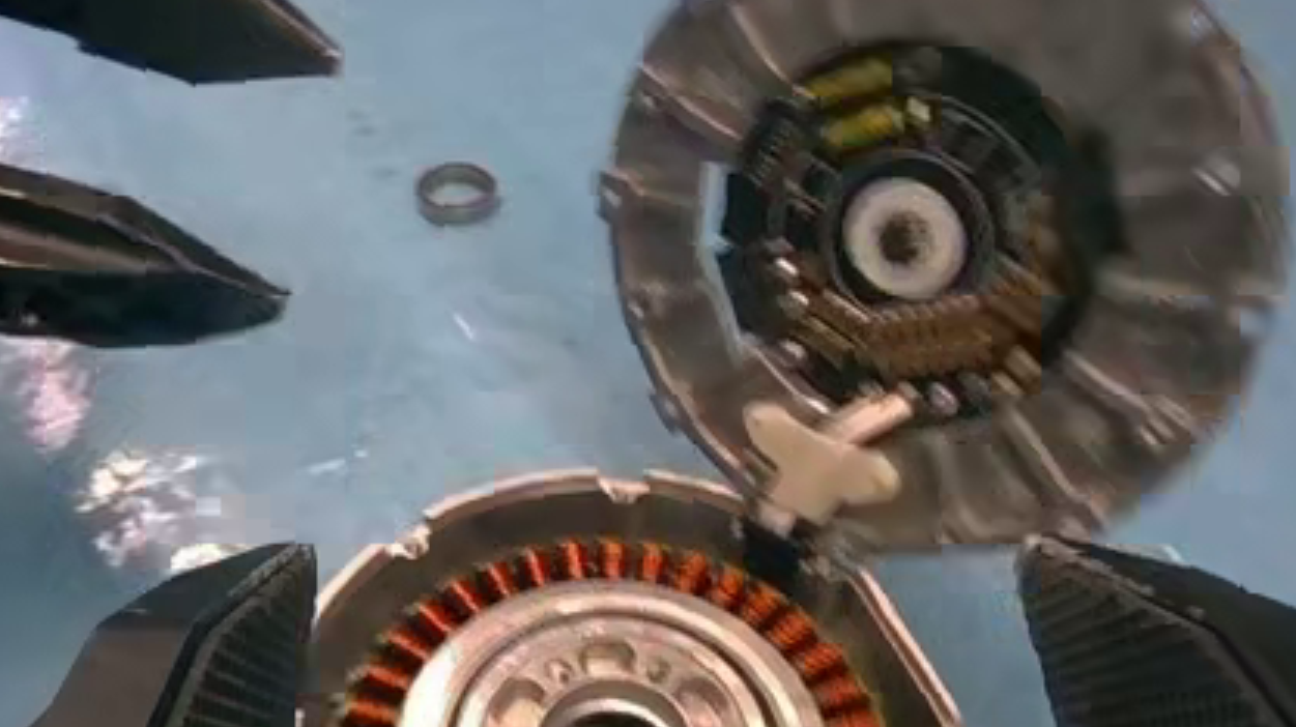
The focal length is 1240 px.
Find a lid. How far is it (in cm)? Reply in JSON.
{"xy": [940, 187], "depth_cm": 17.0}
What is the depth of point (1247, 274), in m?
0.146
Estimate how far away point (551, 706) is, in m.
0.175
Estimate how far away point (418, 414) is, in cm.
25.8
